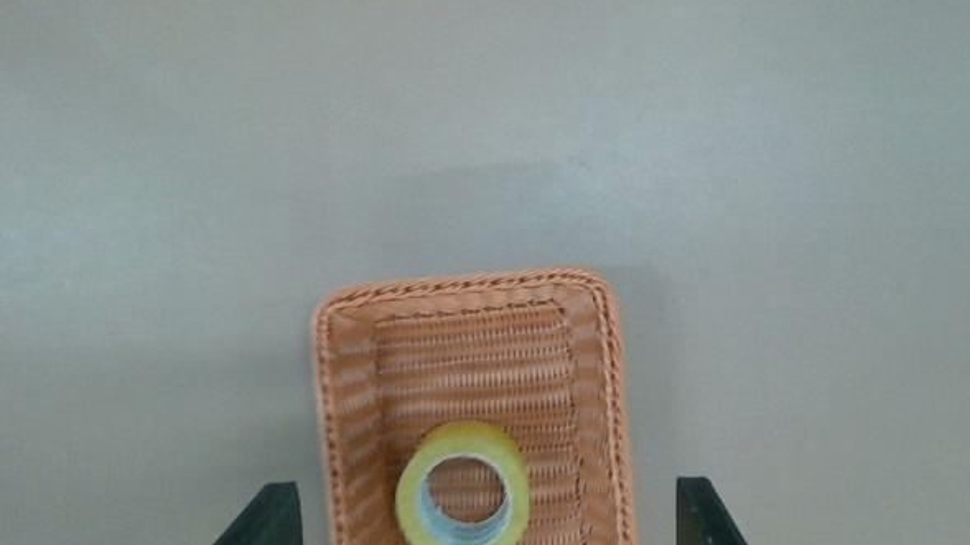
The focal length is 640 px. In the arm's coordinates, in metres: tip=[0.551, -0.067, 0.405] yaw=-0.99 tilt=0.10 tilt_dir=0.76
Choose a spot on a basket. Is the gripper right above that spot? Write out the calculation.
Basket: pixel (511, 349)
Where the gripper would land: (523, 318)
Gap right in the picture ≈ -0.011 m
Gap up in the picture ≈ -0.028 m
Picture right, in the arm's axes = (cos(yaw), sin(yaw)) = (cos(-0.99), sin(-0.99)) = (0.549, -0.836)
Picture up, in the arm's axes = (-sin(yaw), cos(yaw)) = (0.836, 0.549)
Move = gap right · picture right + gap up · picture up = -0.011 · (0.549, -0.836) + (-0.028) · (0.836, 0.549) = (-0.029, -0.006) m
Goal = tip + move = (0.551, -0.067) + (-0.029, -0.006) = (0.522, -0.073) m
Length of the move = √((-0.029)² + (-0.006)²) = 0.030 m
Lined up (within 0.02 m)? 0.030 ≥ 0.02, so no
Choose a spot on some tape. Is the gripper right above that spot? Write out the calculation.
Tape: pixel (448, 542)
Where the gripper would land: (523, 318)
Gap right in the picture ≈ -0.063 m
Gap up in the picture ≈ -0.180 m
Picture right, in the arm's axes = (cos(yaw), sin(yaw)) = (cos(-0.99), sin(-0.99)) = (0.549, -0.836)
Picture up, in the arm's axes = (-sin(yaw), cos(yaw)) = (0.836, 0.549)
Move = gap right · picture right + gap up · picture up = -0.063 · (0.549, -0.836) + (-0.180) · (0.836, 0.549) = (-0.185, -0.046) m
Goal = tip + move = (0.551, -0.067) + (-0.185, -0.046) = (0.366, -0.113) m
Length of the move = √((-0.185)² + (-0.046)²) = 0.191 m
Lined up (within 0.02 m)? 0.191 ≥ 0.02, so no
